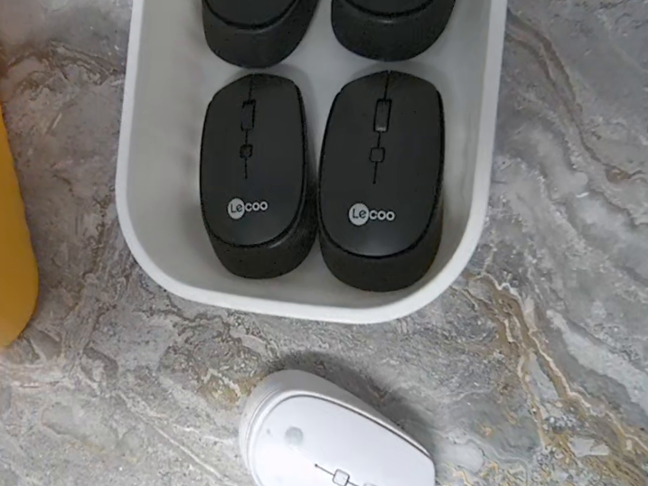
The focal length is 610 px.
Q: How far is the surface at (x=182, y=116) located from the surface at (x=358, y=20) in centimetres?
A: ~10 cm.
Q: Find the distance between the surface at (x=13, y=408) and the camera. Use centimetres.
A: ~35 cm.
Q: how far away is the surface at (x=367, y=261) from the camera in this shot
Use centimetres.
A: ~28 cm.
Q: What is the distance between the camera and the surface at (x=358, y=20) in centimetres?
A: ~29 cm.
Q: Compute the norm of the vector from the surface at (x=13, y=408) to the surface at (x=360, y=277). Use centimetres.
A: ~23 cm.
